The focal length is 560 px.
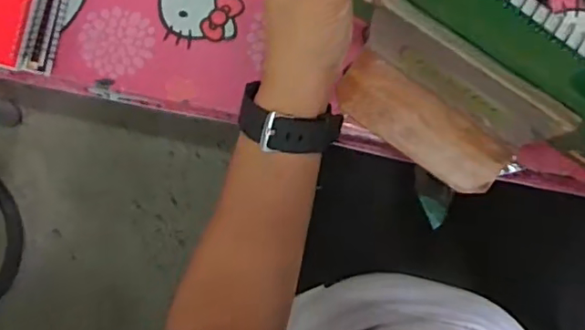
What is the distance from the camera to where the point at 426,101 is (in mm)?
460

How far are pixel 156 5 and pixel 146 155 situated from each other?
1102mm

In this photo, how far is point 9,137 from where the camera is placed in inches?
56.46

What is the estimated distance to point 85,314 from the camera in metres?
1.600

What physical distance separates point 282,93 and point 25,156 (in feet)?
4.343

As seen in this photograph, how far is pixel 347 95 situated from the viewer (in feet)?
1.539

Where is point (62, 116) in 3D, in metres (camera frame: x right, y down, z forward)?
(-0.598, -0.127, 1.468)

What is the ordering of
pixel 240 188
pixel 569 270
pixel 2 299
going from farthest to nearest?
pixel 2 299
pixel 569 270
pixel 240 188

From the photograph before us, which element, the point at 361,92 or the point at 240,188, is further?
the point at 361,92

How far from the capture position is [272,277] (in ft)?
1.224

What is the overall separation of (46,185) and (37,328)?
15.61 inches

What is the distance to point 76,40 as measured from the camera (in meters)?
0.502

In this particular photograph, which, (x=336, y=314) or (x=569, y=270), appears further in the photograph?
(x=569, y=270)

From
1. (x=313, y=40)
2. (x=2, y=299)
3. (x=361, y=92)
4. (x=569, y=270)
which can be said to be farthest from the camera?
(x=2, y=299)

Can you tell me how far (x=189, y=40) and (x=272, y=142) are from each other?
0.636 feet

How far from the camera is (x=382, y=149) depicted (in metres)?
0.471

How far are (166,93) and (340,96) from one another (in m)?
0.152

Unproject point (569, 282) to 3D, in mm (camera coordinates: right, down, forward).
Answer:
(260, 110, 530)

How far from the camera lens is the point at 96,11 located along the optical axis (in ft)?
1.641

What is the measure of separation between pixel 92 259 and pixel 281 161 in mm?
1363

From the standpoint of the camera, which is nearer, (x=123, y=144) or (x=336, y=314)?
(x=336, y=314)

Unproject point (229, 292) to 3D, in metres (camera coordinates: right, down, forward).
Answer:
(-0.042, 0.083, 0.371)

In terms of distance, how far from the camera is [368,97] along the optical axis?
18.44 inches
